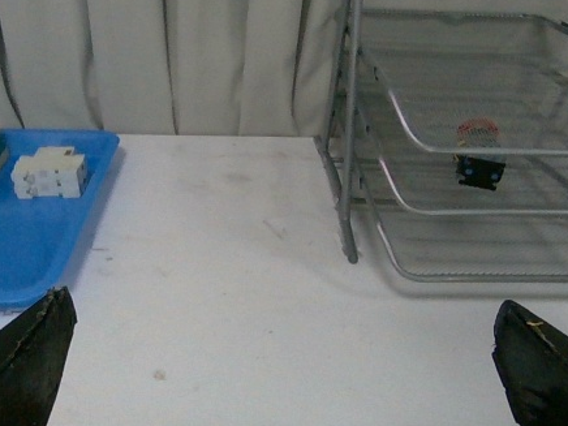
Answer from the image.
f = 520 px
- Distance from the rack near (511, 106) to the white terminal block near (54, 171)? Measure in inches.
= 22.6
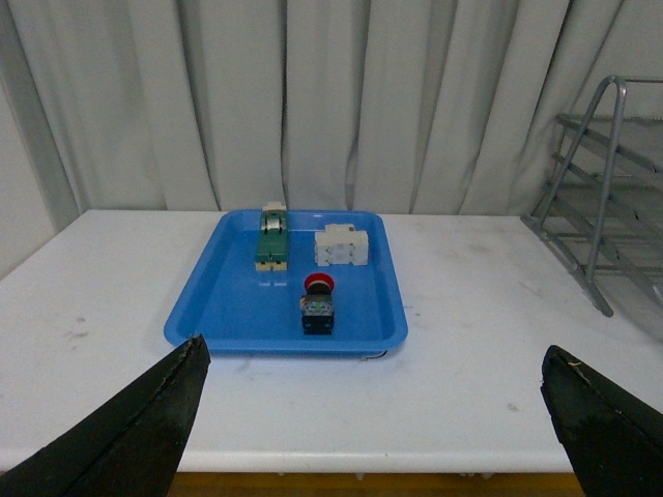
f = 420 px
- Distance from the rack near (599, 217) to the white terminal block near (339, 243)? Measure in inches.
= 13.5
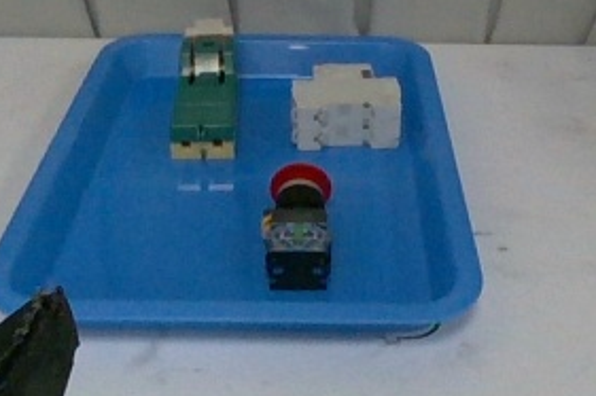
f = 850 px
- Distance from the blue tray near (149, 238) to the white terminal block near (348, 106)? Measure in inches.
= 6.5
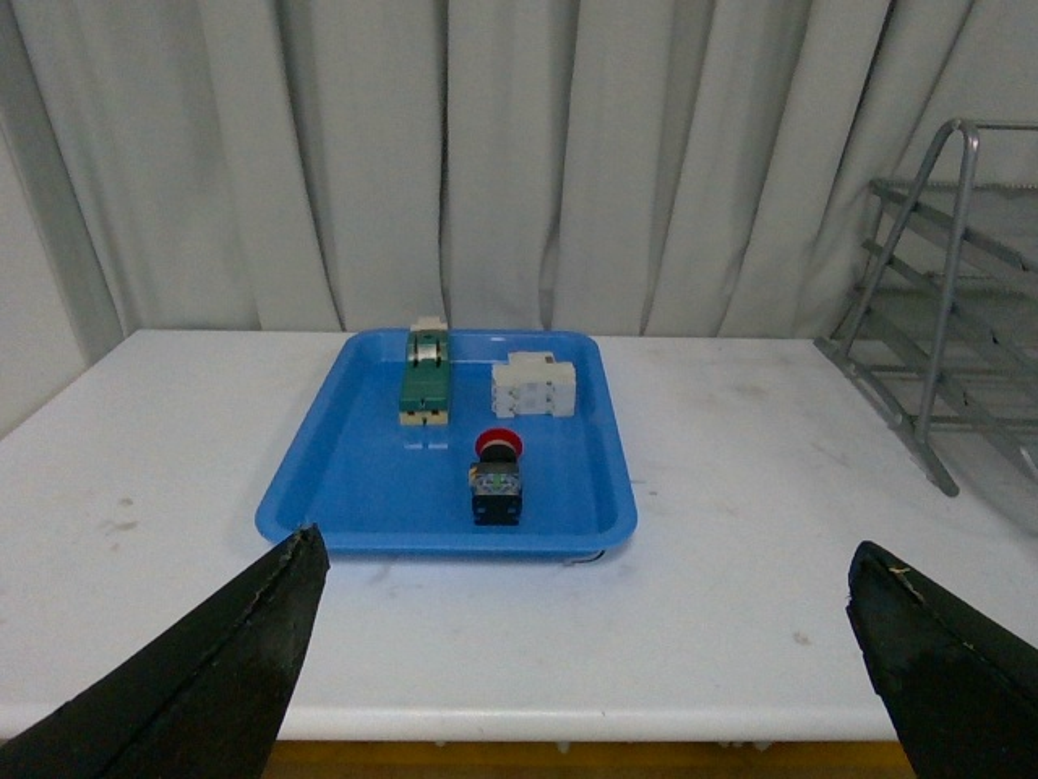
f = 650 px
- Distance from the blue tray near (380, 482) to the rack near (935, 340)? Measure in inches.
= 18.6
